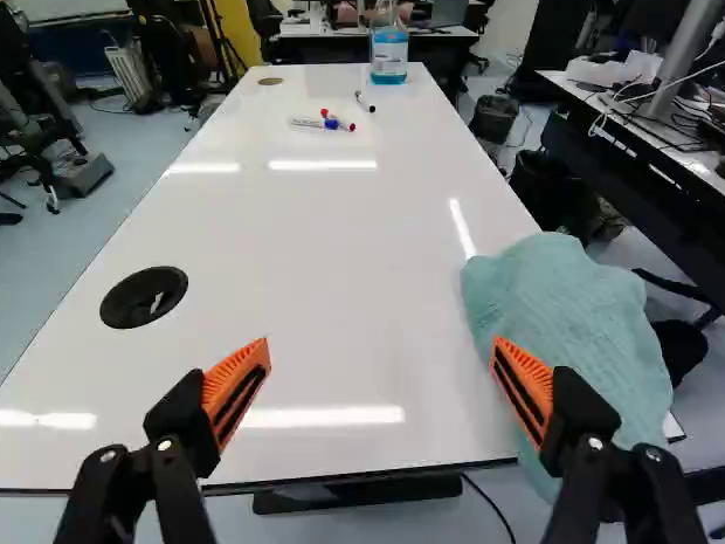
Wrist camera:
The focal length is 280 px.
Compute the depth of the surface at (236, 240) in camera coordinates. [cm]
39.0 cm from the camera.
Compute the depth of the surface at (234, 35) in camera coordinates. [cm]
321.2 cm from the camera.
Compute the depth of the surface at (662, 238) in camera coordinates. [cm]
58.8 cm from the camera.
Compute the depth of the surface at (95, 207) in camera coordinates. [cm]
181.9 cm from the camera.
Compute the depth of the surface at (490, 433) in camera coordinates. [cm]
21.5 cm from the camera.
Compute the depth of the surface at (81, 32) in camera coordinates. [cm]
350.7 cm from the camera.
